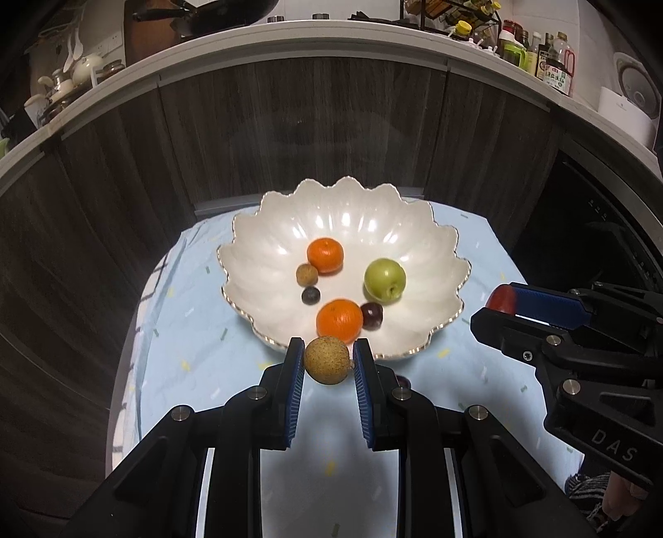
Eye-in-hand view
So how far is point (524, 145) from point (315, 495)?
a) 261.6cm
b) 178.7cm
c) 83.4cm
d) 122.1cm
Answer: c) 83.4cm
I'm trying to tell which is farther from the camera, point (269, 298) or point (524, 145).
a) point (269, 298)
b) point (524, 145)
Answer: b) point (524, 145)
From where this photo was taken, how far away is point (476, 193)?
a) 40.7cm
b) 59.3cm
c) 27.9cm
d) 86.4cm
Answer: b) 59.3cm
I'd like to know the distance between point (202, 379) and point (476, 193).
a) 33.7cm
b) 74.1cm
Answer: b) 74.1cm
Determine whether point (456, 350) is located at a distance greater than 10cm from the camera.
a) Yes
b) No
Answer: a) Yes
